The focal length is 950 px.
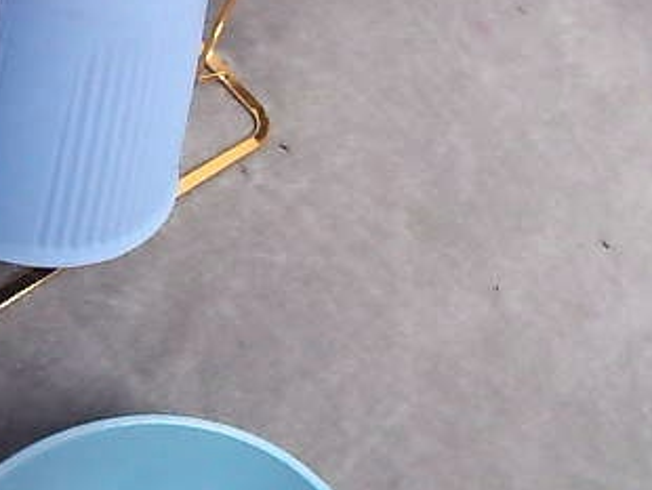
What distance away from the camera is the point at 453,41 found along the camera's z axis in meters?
0.491

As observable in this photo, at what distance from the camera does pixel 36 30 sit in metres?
0.224

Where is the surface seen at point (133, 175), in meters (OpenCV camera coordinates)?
(-0.052, -0.019, 0.270)

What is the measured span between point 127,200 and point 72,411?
0.075 meters

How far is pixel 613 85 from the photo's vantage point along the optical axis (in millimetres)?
533

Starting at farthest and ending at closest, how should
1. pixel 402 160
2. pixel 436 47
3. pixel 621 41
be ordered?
pixel 621 41 → pixel 436 47 → pixel 402 160

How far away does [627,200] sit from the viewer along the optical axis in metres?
0.483

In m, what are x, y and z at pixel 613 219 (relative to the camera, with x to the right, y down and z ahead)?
(0.144, -0.013, 0.470)

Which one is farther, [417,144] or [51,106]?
[417,144]

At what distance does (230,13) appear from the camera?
433 mm

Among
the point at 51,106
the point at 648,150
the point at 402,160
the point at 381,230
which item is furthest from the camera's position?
the point at 648,150

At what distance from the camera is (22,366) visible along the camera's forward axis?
307 mm

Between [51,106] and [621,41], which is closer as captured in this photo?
[51,106]

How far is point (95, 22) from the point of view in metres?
0.225

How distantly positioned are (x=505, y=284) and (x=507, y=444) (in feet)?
0.255

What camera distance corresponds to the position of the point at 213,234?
0.365m

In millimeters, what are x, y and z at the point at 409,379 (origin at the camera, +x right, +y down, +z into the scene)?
(32, 52, 365)

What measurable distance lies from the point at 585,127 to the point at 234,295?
238 millimetres

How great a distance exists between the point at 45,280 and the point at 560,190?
0.252 m

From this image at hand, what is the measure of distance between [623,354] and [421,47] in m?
0.179

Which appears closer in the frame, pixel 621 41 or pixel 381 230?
pixel 381 230

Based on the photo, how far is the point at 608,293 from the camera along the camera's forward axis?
0.439 metres
